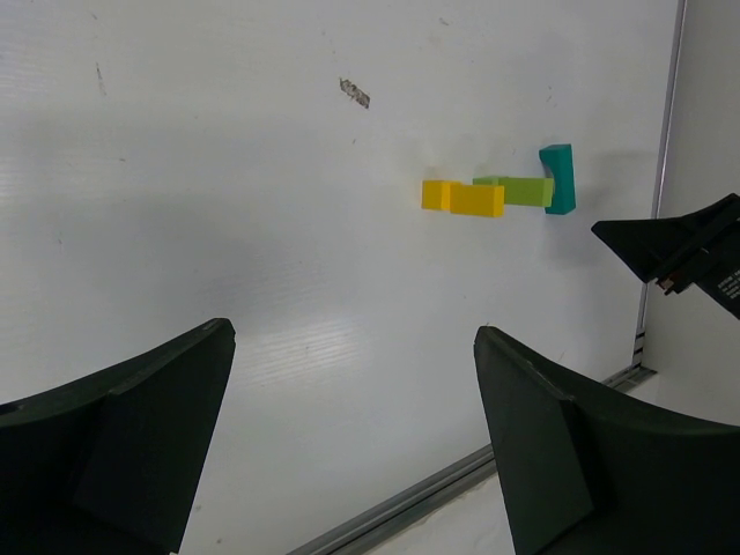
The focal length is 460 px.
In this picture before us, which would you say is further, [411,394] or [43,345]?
[411,394]

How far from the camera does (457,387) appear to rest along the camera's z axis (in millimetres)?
493

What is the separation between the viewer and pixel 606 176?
23.59 inches

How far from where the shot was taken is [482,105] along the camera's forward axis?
1.433 ft

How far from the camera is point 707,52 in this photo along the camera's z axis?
0.685 meters

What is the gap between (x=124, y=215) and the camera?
0.272m

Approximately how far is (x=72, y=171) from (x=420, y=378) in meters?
0.337

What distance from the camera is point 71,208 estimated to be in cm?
25.6

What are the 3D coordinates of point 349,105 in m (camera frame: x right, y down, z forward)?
(-0.016, -0.136, 0.351)

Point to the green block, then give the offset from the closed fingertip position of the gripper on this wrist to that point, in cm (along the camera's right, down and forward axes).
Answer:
(517, 189), offset (14.2, -10.2, 26.9)

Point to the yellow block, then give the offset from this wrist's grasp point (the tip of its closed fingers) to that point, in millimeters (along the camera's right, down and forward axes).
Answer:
[463, 197], offset (85, -89, 238)

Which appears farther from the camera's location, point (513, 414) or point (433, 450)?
point (433, 450)

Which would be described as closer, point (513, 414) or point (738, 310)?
point (513, 414)

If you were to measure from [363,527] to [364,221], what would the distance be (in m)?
0.301

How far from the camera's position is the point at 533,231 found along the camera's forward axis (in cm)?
52.4

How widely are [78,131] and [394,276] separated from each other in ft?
0.843

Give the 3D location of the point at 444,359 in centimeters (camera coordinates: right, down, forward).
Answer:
(7.7, 8.0, 47.1)

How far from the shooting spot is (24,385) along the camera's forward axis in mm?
258

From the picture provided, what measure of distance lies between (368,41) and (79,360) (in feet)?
0.991
